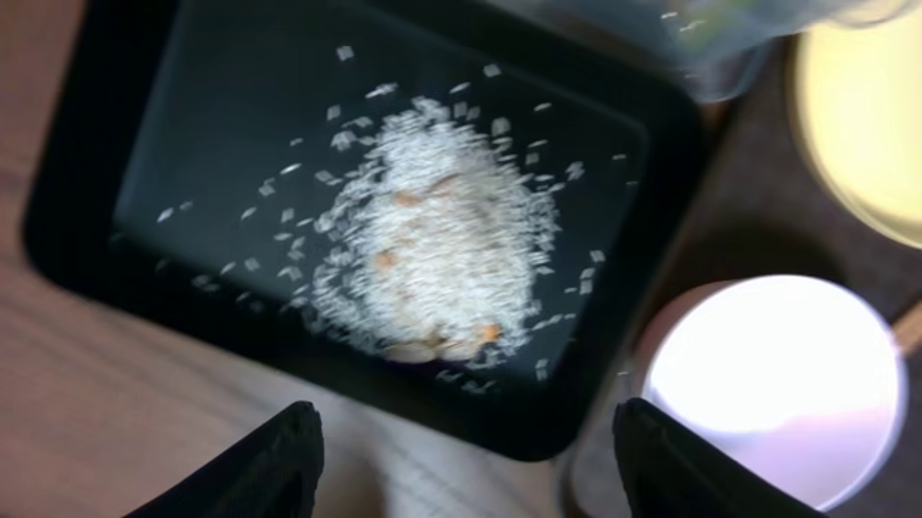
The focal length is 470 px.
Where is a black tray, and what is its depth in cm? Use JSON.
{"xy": [209, 78], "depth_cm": 23.6}
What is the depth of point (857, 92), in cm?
24.0
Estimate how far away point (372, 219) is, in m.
0.24
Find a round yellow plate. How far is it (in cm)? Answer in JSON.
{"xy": [856, 85], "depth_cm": 23.9}
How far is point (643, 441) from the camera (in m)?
0.08
